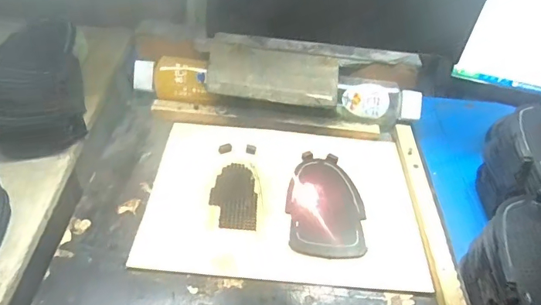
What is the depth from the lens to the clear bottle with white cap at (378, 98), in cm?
69.0
